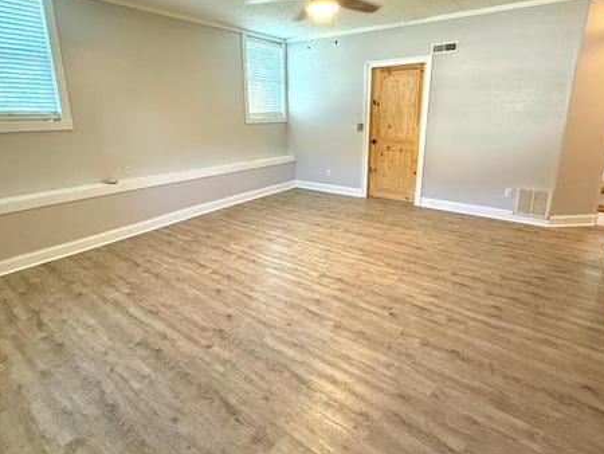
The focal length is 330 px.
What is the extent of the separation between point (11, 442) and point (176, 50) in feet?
13.7

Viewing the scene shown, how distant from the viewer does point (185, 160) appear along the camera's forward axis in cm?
462

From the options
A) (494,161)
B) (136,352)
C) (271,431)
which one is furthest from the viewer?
(494,161)

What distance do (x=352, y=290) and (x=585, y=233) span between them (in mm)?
3240

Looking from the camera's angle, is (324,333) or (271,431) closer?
(271,431)

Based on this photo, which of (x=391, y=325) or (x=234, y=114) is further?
(x=234, y=114)

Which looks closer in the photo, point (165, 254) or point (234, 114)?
point (165, 254)

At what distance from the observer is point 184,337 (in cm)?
227

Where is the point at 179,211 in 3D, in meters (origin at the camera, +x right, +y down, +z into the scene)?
(-1.72, -0.24, 4.57)

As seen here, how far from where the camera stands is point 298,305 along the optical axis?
2621 millimetres

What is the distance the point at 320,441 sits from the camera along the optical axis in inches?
62.8

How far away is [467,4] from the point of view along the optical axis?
371 cm

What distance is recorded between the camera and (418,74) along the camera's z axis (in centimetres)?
470

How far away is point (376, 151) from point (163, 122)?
3.31 meters

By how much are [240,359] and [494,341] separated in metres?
1.63

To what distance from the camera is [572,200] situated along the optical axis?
162 inches

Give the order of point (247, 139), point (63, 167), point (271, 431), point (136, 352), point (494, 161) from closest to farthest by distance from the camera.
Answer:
point (271, 431), point (136, 352), point (63, 167), point (494, 161), point (247, 139)

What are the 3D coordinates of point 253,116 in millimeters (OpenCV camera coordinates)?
(-843, -1921, 5474)

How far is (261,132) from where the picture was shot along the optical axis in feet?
18.6

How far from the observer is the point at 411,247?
3635 mm

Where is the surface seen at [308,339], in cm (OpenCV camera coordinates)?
(4, 73, 226)

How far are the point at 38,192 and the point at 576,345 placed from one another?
4689mm

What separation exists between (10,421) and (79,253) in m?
2.20
